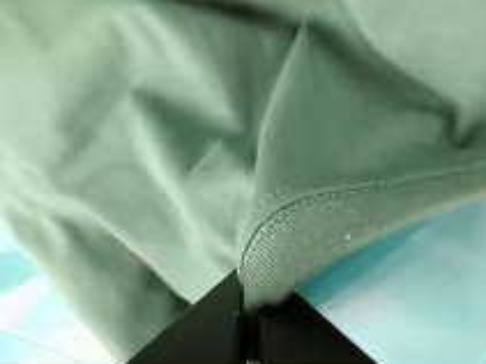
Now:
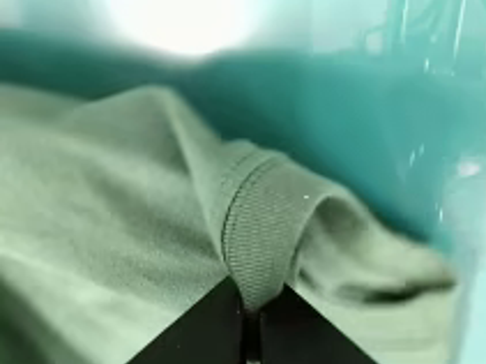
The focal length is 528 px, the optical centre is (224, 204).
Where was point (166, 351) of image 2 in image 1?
on the gripper
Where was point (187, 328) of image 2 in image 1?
on the gripper
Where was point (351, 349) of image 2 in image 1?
on the gripper
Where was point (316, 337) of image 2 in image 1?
on the gripper
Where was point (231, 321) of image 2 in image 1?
on the gripper
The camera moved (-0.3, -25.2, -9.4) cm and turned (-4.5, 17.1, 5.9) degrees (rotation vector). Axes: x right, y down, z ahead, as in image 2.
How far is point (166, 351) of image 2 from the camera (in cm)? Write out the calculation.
Same point in image 1: it moves with the camera, so can't triangulate
Estimated depth ≈ 10.9 cm
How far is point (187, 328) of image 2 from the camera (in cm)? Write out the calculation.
Same point in image 1: it moves with the camera, so can't triangulate
Estimated depth ≈ 12.1 cm
